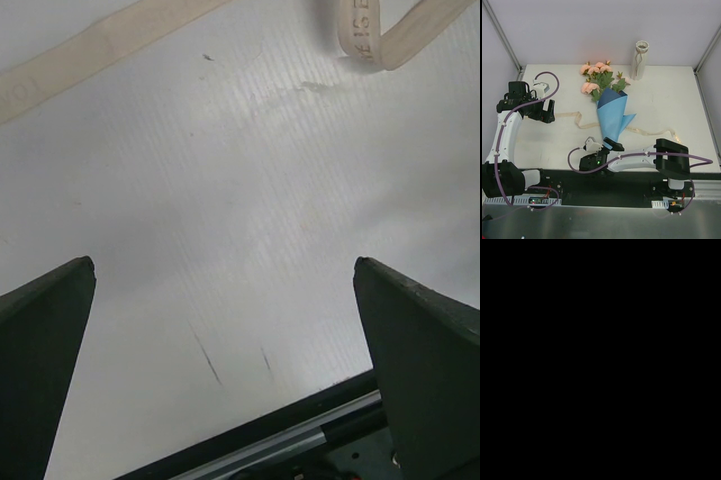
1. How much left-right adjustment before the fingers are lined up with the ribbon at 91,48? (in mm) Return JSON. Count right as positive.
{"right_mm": -85}
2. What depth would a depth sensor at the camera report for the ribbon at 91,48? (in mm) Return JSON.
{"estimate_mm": 273}
